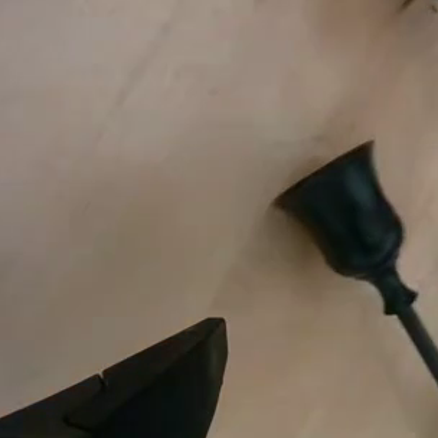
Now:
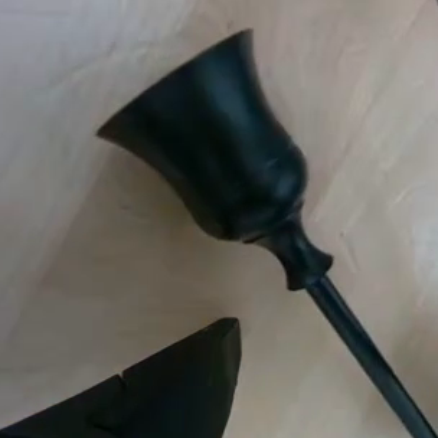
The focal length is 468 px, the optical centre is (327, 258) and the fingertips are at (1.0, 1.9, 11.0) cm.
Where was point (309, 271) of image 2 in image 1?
[400, 302]
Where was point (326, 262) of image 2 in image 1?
[412, 297]
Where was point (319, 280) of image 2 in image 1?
[406, 309]
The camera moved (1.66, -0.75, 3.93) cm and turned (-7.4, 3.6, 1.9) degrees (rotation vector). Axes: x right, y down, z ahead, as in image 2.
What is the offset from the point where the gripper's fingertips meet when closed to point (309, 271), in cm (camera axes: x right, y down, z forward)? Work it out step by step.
Match in image 1: (400, 302)
Lens distortion: small
Corrected for the turn = (400, 302) rotated by (7.4, -3.6, -1.9) degrees = (370, 239)
Parallax in x = 370 - 309 = 61 px
Pixels from centre = 370 - 327 = 43 px
Depth = (focal length * move right - pixels from centre * move ahead) / parallax = (468 * 1.66 - 43 * 3.93) / 61 = (776.88 - 168.99) / 61 = 607.89 / 61 = 10.0 cm
Right of the camera = (x - centre x) * depth / focal length = (309 - 327) * 10.0 / 468 = -0.4 cm
Down from the camera = (y - centre y) * depth / focal length = (271 - 258) * 10.0 / 468 = 0.3 cm
From the fingertips = (right, down, depth) - fingertips = (-0.4, 0.3, 10.0) - (1.0, 1.9, 11.0) = (-1.4, -1.6, -1.0) cm
Between the fingers? no
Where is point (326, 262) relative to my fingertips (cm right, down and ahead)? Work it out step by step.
Match in image 1: (412, 297)
Lens distortion: small
Corrected for the turn = (412, 297) rotated by (7.4, -3.6, -1.9) degrees = (382, 234)
Parallax in x = 382 - 326 = 56 px
Pixels from centre = 382 - 327 = 55 px
Depth = (focal length * move right - pixels from centre * move ahead) / parallax = (468 * 1.66 - 55 * 3.93) / 56 = (776.88 - 216.15) / 56 = 560.73 / 56 = 10.0 cm
Right of the camera = (x - centre x) * depth / focal length = (326 - 327) * 10.0 / 468 = 0.0 cm
Down from the camera = (y - centre y) * depth / focal length = (262 - 258) * 10.0 / 468 = 0.1 cm
From the fingertips = (right, down, depth) - fingertips = (0.0, 0.1, 10.0) - (1.0, 1.9, 11.0) = (-1.0, -1.8, -1.0) cm
Between the fingers? no
